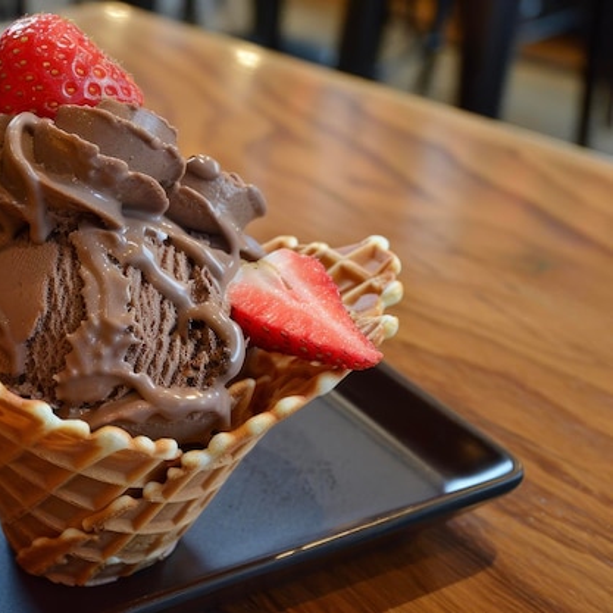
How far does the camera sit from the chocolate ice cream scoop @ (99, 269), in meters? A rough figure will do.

Depth: 0.37 m.

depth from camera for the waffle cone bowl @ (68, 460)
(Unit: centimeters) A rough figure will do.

Approximately 36 cm.

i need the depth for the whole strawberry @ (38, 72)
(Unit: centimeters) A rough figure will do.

It's roughly 38 cm from the lens.

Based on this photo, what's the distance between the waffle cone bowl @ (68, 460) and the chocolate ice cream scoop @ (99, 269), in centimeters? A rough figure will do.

Approximately 5 cm.

